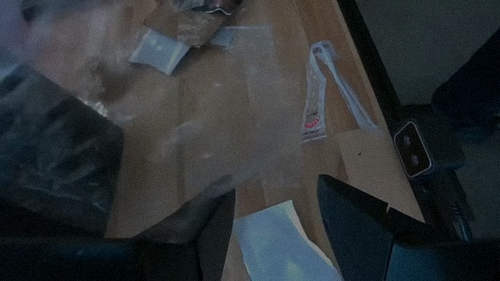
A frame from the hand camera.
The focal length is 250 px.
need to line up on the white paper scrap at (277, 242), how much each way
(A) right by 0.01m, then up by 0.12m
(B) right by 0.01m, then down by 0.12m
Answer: (B) right by 0.01m, then down by 0.12m
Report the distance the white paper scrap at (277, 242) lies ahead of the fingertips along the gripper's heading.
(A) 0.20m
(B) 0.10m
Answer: (B) 0.10m
